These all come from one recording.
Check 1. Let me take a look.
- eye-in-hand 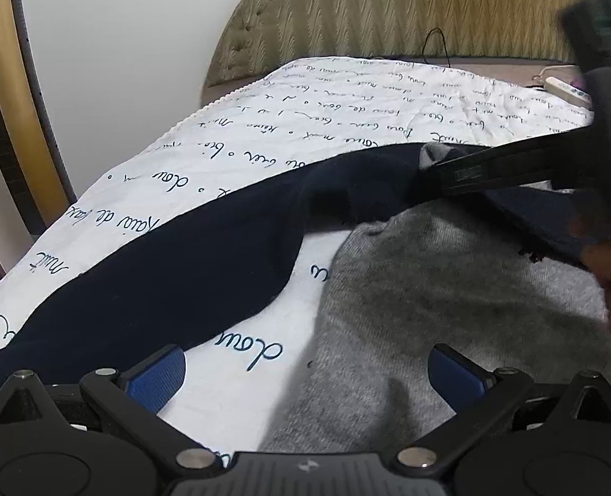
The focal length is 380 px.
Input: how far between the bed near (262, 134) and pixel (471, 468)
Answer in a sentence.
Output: They're about 0.386 m apart.
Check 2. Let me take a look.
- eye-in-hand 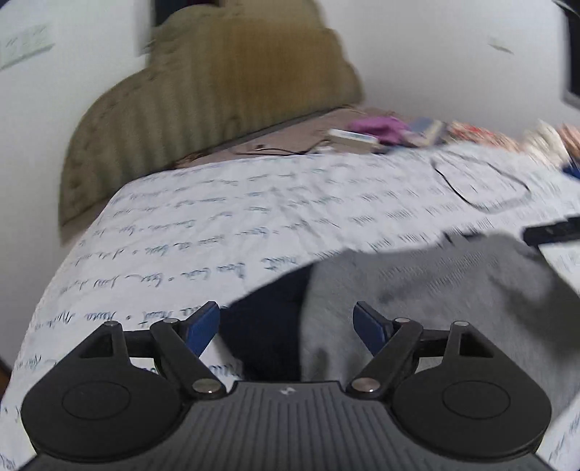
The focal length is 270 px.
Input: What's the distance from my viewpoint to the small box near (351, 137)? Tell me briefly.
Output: Maybe 0.856 m.
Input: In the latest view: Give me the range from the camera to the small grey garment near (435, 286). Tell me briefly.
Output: Roughly 0.264 m.
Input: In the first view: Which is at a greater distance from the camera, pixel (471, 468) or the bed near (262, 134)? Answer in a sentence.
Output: The bed near (262, 134) is the more distant one.
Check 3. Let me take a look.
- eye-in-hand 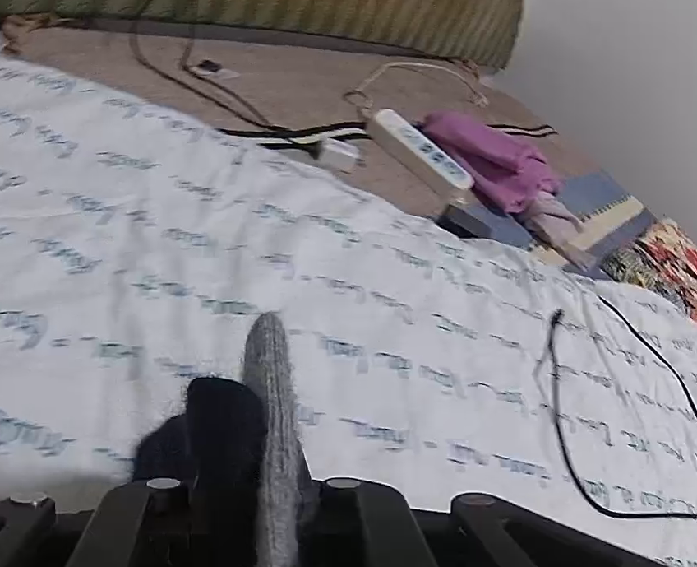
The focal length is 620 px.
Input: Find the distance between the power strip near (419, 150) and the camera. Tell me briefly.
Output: 0.842 m.
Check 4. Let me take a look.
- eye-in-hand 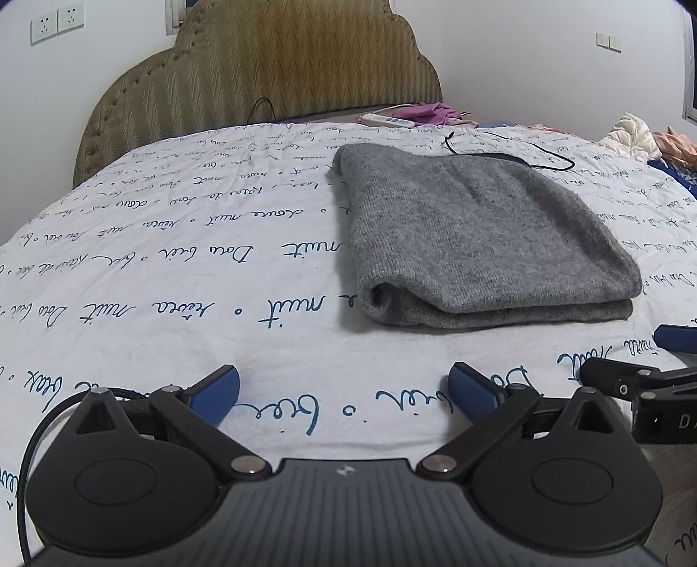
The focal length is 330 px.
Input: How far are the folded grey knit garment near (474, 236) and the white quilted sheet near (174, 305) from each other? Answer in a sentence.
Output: It comes to 0.192 m.
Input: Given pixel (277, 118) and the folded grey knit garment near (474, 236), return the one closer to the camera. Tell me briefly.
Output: Looks like the folded grey knit garment near (474, 236).
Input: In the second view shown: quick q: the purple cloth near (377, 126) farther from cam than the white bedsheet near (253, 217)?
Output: Yes
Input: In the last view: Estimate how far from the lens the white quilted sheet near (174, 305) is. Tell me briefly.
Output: Somewhere near 0.180 m.
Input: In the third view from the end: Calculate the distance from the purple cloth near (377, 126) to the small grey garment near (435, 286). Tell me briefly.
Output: Roughly 0.819 m.
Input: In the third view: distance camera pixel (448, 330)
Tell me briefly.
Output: About 0.487 m from the camera.
